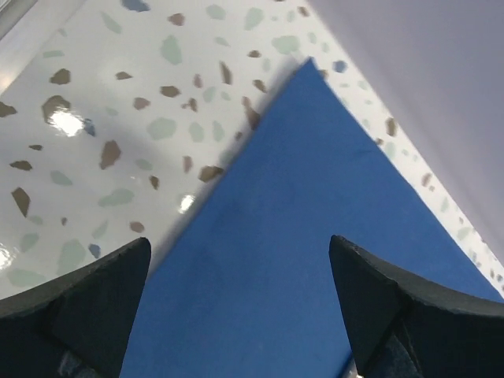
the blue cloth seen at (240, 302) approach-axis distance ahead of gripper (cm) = 2.6
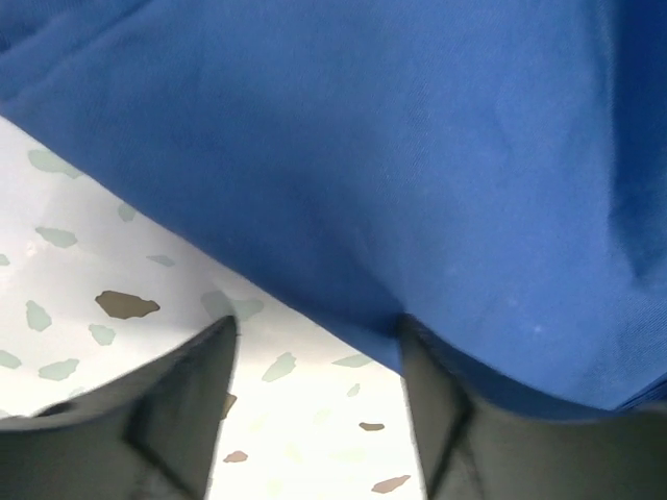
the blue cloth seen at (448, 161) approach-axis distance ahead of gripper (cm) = 3.0
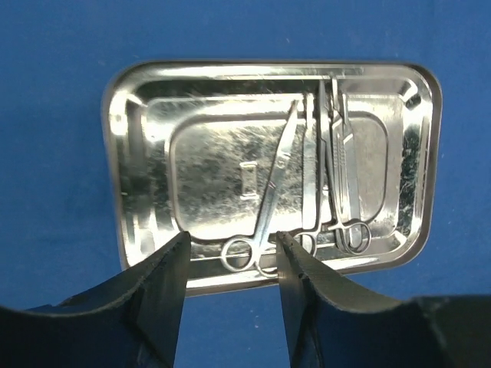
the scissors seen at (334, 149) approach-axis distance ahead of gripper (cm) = 9.3
